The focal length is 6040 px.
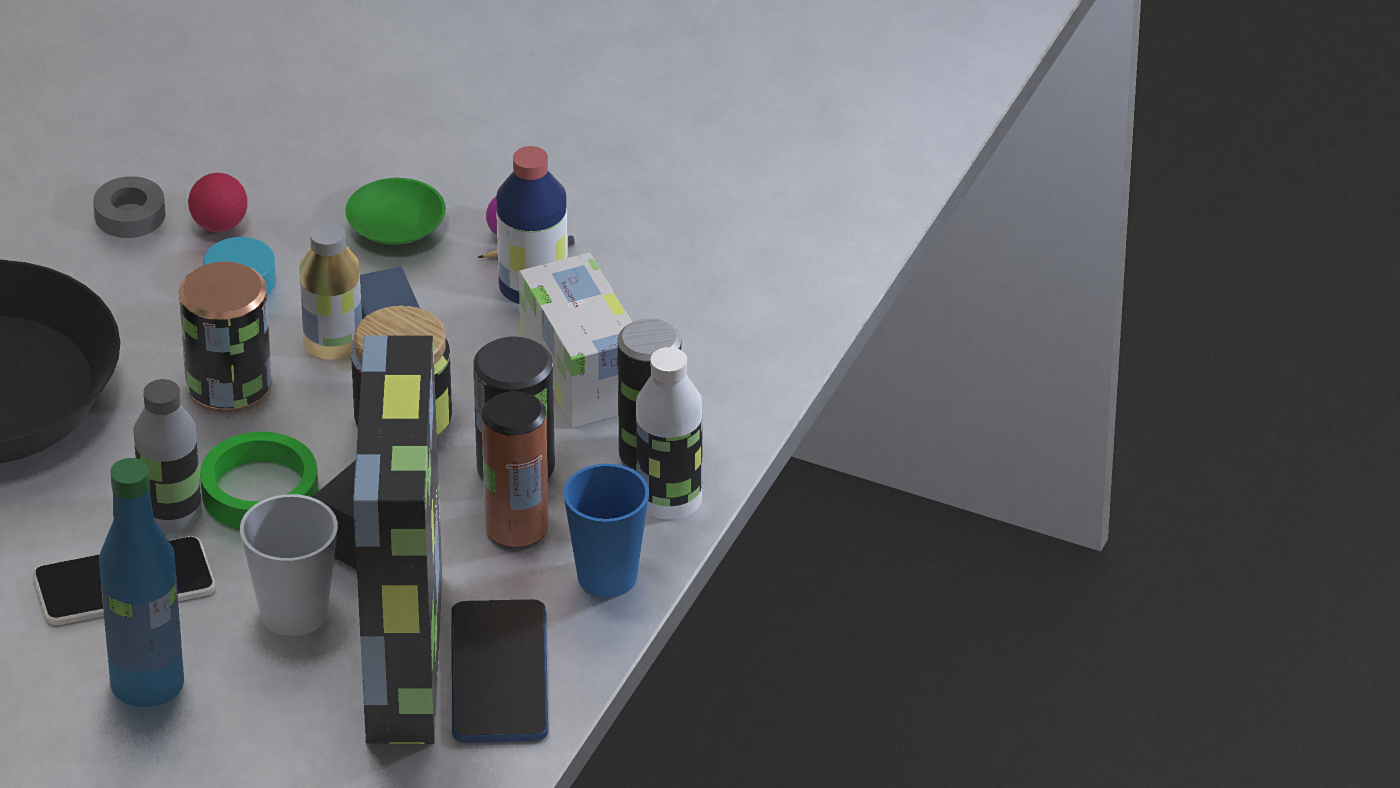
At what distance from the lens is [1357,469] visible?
20.565 feet

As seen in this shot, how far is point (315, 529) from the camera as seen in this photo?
493.5cm

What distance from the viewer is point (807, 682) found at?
6.03 meters

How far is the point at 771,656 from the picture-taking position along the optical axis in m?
6.06

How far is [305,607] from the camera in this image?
4916mm

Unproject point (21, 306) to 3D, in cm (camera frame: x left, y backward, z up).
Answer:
(58.7, -522.8, 7.6)

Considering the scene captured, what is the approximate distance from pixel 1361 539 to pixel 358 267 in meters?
1.44

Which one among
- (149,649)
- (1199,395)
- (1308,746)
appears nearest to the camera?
(149,649)

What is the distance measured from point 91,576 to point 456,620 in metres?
0.31

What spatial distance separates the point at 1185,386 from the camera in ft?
20.88

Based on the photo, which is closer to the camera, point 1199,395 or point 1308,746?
point 1308,746

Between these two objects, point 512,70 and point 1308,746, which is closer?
point 512,70

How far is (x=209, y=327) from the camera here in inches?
200.08

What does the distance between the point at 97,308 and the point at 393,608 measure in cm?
57.3

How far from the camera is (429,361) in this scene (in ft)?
15.72

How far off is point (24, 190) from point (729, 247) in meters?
0.63

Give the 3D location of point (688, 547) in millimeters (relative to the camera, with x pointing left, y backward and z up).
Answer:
(10, -5019, -128)
